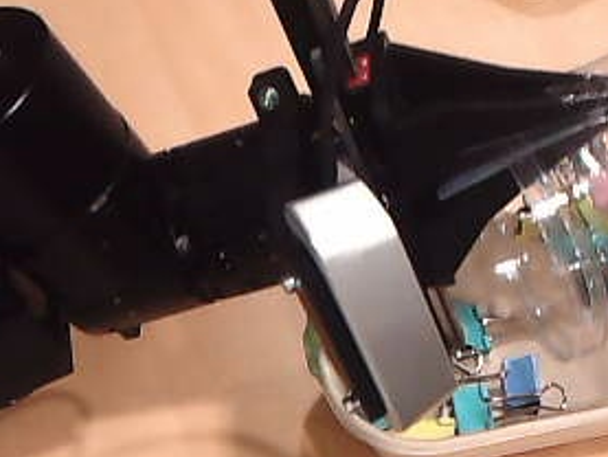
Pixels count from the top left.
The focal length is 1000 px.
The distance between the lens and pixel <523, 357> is 45.3 centimetres.
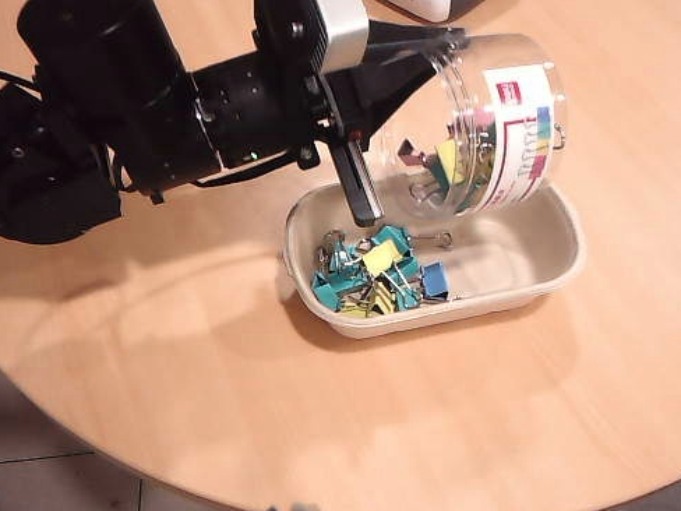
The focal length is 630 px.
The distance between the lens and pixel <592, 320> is 43.2 centimetres.
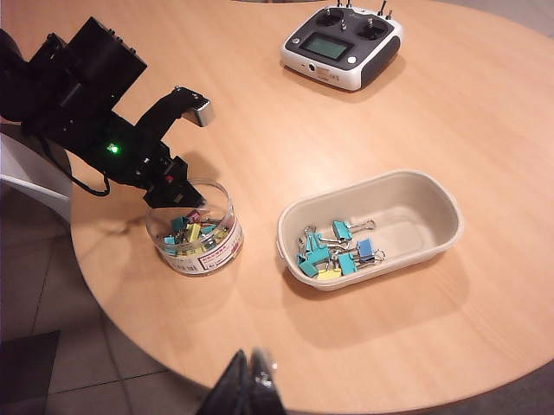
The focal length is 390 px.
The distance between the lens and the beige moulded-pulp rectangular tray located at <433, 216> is 44.6 centimetres.
